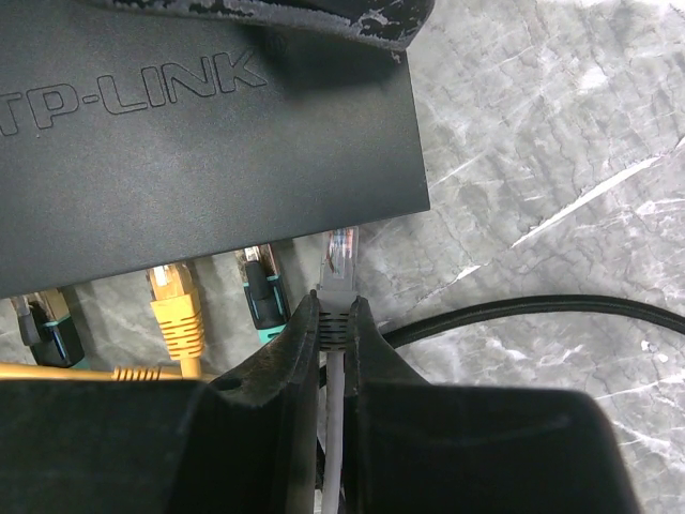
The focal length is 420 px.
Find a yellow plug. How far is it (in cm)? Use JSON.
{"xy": [174, 293], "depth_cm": 13.5}
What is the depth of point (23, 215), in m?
0.119
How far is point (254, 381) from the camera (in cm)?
7.4
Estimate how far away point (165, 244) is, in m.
0.124
